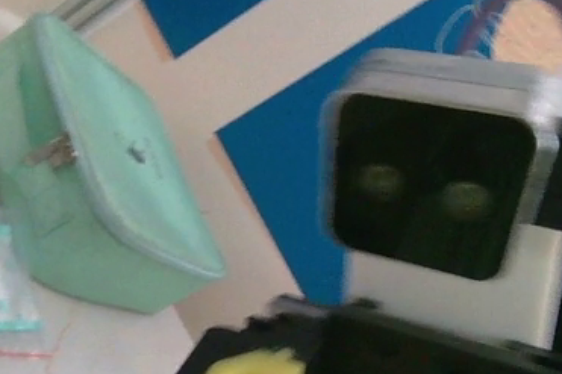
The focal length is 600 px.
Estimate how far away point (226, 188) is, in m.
0.754
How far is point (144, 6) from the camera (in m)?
0.781
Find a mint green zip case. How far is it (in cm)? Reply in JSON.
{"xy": [96, 197], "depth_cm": 44.5}
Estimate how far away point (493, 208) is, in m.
0.123
